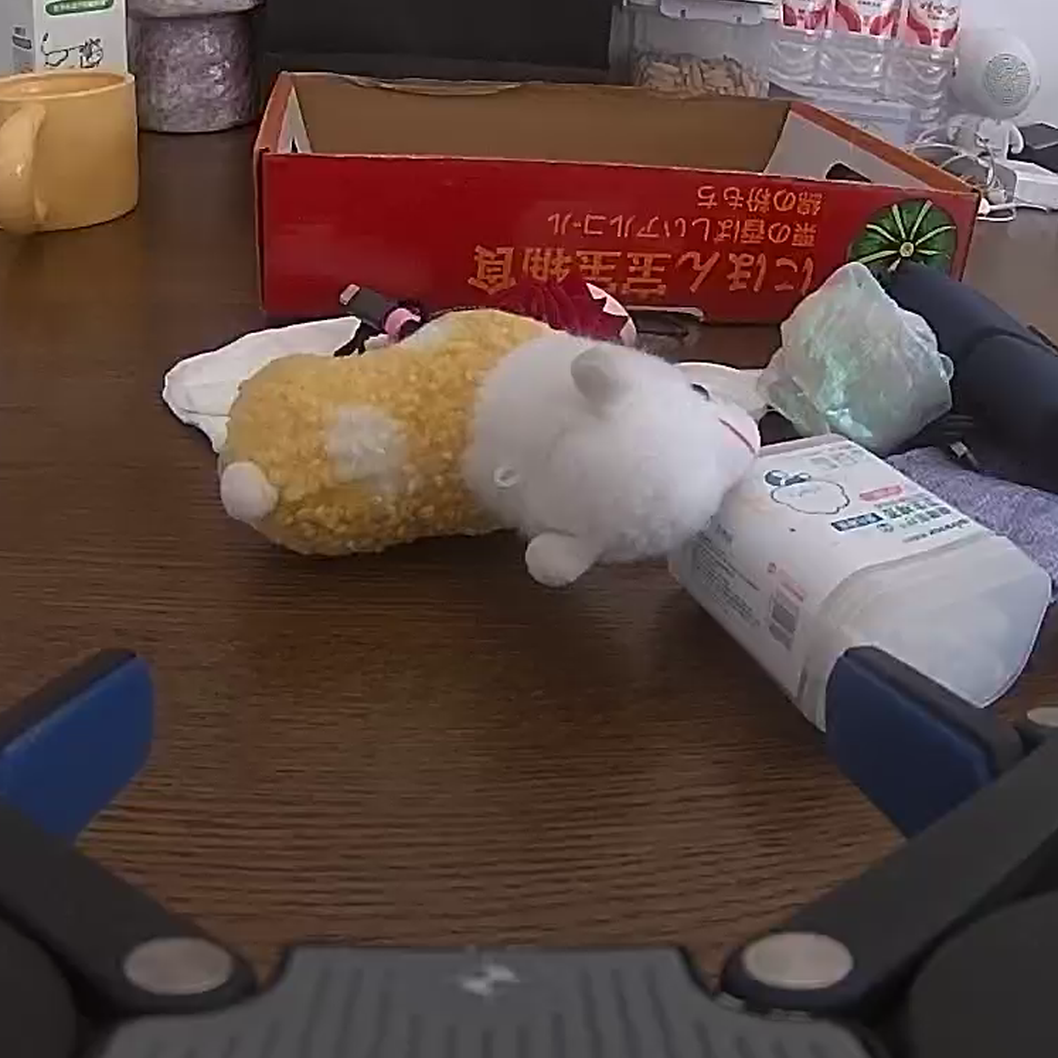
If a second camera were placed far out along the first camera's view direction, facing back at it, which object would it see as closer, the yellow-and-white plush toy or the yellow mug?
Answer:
the yellow mug
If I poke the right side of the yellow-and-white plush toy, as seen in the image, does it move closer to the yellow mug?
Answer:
yes
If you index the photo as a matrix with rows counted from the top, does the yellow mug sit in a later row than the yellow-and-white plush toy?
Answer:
no
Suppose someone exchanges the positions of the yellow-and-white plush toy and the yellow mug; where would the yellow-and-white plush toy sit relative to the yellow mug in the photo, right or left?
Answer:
left
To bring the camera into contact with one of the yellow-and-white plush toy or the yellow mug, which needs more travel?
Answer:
the yellow mug
